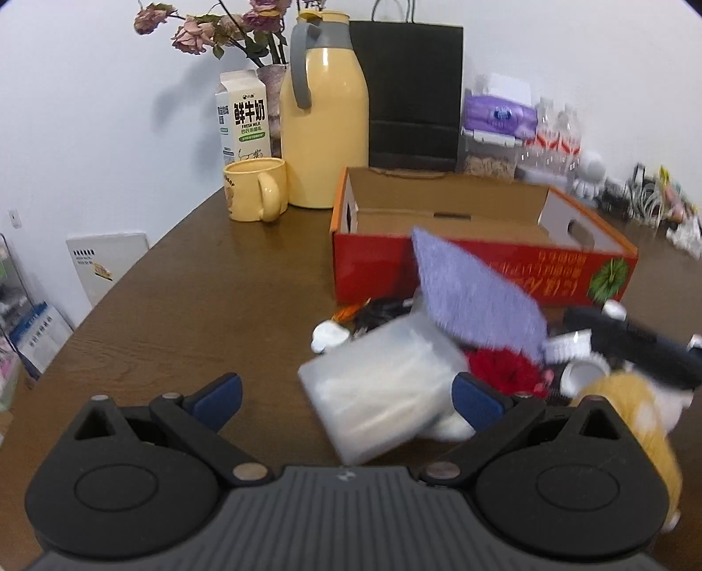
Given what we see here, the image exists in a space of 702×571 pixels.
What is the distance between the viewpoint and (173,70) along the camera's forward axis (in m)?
0.585

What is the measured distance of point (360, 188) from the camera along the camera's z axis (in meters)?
0.458

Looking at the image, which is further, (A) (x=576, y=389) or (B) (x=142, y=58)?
(B) (x=142, y=58)

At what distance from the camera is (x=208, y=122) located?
661 mm

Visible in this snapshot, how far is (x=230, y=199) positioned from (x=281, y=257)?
0.516 feet

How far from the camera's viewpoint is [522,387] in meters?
0.151

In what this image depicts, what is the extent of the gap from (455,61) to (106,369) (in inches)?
25.91

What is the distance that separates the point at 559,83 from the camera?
53.1 cm

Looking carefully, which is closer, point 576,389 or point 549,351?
point 576,389

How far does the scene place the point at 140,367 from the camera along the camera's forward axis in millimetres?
228

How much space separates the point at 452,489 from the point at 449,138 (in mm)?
606

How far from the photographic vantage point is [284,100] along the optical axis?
16.65 inches

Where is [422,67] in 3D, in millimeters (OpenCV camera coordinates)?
(128, -387, 483)

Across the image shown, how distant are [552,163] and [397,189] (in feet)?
1.411

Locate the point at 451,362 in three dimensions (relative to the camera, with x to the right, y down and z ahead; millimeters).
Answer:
(56, 42, 174)

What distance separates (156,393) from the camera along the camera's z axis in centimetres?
20.8

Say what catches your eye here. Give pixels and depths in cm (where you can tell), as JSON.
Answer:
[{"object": "yellow thermos", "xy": [324, 127], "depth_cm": 43.0}, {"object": "clear plastic box", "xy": [381, 388]}]

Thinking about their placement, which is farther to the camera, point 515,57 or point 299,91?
point 515,57
